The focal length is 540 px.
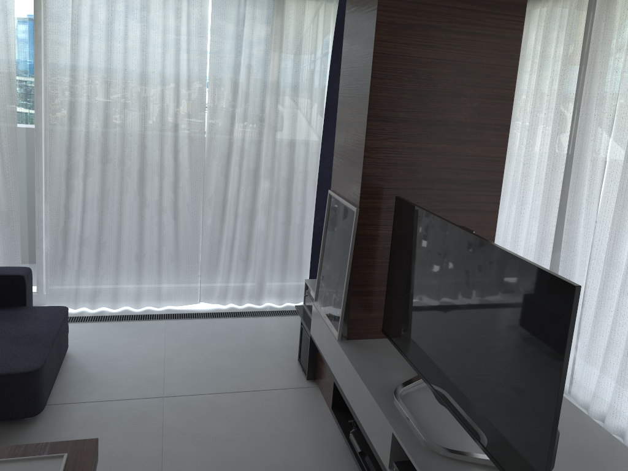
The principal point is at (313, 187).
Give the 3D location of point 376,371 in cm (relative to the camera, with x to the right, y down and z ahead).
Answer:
(29, 85, 251)

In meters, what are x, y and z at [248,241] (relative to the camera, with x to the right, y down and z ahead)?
(-0.52, 0.43, 4.30)

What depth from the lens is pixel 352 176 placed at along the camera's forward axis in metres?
2.80

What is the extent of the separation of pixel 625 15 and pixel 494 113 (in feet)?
3.32

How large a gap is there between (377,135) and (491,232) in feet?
2.80

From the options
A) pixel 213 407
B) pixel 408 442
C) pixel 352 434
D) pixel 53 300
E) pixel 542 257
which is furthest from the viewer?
pixel 53 300

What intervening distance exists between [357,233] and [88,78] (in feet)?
7.67

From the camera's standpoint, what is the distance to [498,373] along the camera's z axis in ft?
5.85

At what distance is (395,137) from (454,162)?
0.36 metres

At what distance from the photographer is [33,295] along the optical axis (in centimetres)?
411

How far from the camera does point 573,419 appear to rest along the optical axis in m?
2.24

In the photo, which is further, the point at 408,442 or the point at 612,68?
the point at 612,68

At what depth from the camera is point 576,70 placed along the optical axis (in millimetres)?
3402

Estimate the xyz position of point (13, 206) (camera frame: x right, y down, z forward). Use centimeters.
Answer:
(-216, 14, 389)

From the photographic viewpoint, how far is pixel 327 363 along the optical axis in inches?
115

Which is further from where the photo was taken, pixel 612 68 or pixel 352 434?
pixel 612 68

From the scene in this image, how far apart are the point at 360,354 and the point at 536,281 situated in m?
1.26

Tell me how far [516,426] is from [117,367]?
2.50 meters

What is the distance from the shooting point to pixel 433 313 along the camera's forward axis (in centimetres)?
223

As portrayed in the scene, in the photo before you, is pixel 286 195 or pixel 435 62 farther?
pixel 286 195

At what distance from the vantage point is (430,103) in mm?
2685

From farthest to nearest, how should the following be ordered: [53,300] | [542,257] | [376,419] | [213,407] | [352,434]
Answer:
1. [53,300]
2. [542,257]
3. [213,407]
4. [352,434]
5. [376,419]

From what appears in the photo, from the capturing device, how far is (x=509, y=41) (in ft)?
8.96
